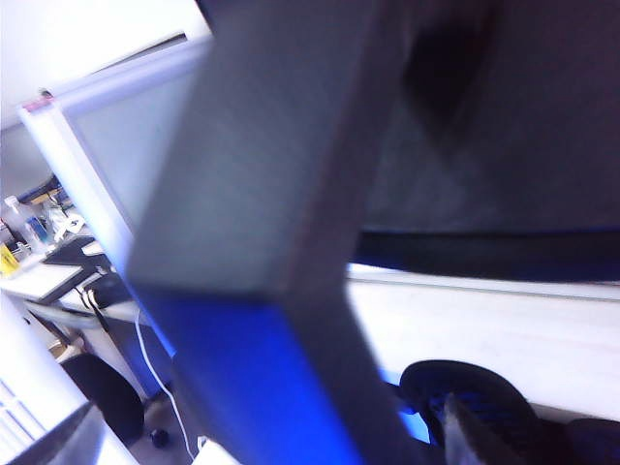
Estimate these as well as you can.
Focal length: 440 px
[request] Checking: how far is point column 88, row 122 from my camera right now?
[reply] 72.4 centimeters.
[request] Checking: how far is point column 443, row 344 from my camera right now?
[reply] 58.7 centimeters.
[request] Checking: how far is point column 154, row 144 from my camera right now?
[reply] 83.9 centimeters.
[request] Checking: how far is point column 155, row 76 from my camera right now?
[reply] 83.8 centimeters.
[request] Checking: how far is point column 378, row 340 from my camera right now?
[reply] 63.7 centimeters.
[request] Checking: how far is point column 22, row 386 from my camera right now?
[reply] 57.5 centimeters.
